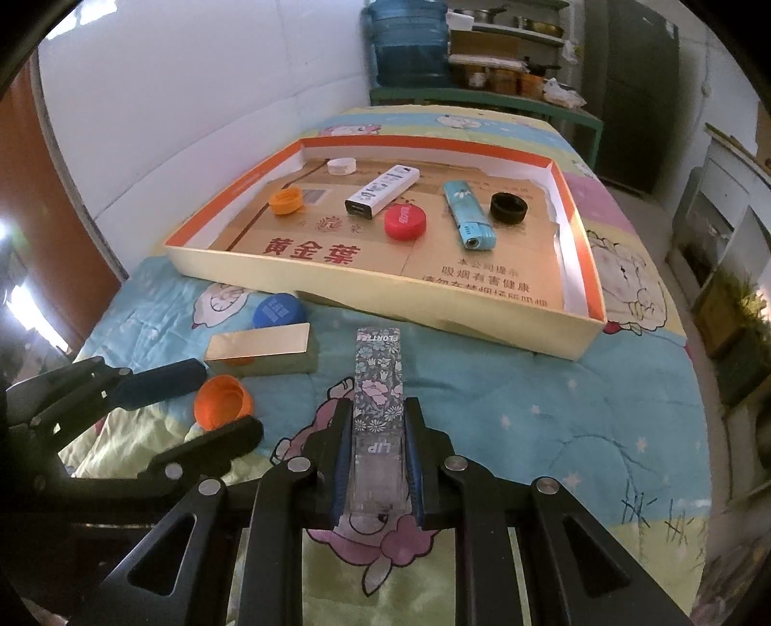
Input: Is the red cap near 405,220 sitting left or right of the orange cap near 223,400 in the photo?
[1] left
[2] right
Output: 2
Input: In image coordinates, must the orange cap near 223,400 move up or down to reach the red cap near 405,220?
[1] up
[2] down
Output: 1
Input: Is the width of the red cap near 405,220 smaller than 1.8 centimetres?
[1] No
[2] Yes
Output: 1
